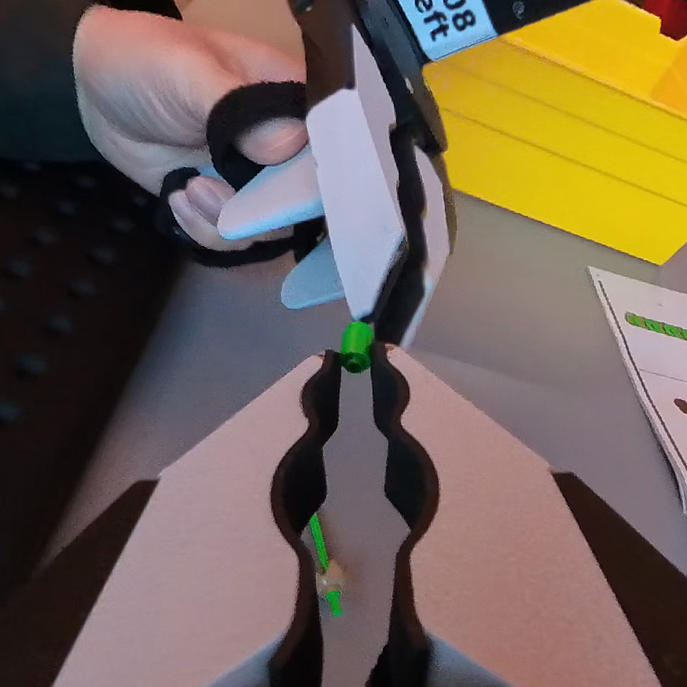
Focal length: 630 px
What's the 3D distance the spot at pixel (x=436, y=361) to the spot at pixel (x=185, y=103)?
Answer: 16.3 cm
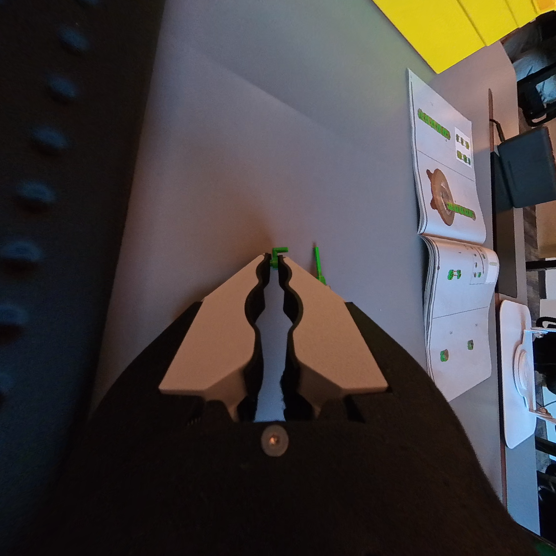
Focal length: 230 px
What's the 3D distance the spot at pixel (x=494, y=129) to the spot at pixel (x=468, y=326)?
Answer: 38.4 cm
